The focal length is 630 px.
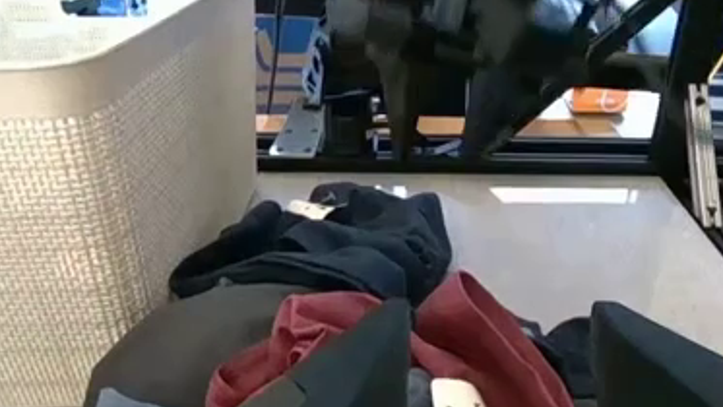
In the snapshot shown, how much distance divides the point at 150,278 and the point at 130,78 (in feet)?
0.391

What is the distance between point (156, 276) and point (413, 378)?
17.9cm

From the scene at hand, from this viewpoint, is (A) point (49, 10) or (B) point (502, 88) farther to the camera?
(A) point (49, 10)

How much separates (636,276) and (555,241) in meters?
0.082

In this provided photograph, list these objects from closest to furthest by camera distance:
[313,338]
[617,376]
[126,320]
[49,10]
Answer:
[617,376] → [313,338] → [126,320] → [49,10]

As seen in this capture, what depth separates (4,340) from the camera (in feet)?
1.213

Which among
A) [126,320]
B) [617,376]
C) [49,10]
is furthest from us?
[49,10]

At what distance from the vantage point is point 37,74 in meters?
0.284

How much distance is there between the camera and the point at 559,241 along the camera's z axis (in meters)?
0.574

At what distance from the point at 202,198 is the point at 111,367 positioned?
0.657 feet

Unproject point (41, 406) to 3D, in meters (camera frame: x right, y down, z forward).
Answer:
(-0.195, 0.125, 0.401)

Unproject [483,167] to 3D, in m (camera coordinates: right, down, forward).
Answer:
(0.137, -0.040, 0.695)

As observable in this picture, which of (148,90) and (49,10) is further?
(49,10)

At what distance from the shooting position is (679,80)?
2.082 feet

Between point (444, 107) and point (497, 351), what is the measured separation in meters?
0.712

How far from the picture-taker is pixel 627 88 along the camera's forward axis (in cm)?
85.7

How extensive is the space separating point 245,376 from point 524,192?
0.438 metres

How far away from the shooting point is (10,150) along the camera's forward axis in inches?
11.97

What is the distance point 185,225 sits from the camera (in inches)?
17.54

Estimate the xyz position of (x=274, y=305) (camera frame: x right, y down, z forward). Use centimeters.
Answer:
(-4.5, 5.3, 33.3)

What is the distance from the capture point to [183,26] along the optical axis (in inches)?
15.70

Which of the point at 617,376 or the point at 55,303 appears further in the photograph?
the point at 55,303

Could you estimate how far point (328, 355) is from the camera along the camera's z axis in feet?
0.269
